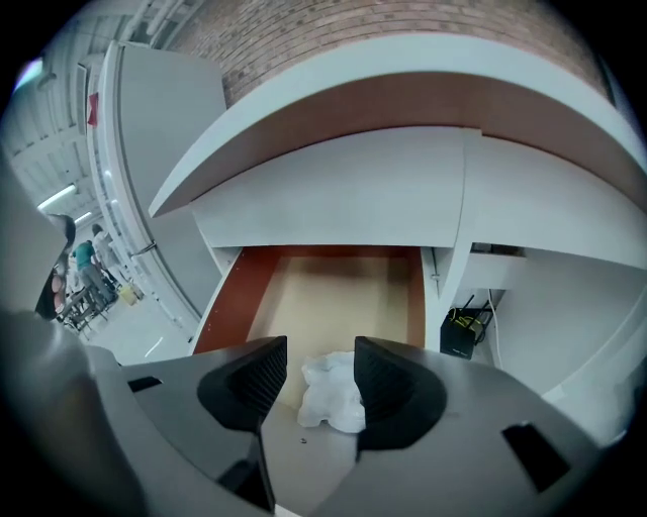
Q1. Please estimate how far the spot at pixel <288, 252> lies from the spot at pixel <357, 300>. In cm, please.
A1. about 18.6 centimeters

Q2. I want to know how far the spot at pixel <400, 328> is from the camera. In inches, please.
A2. about 8.1 inches

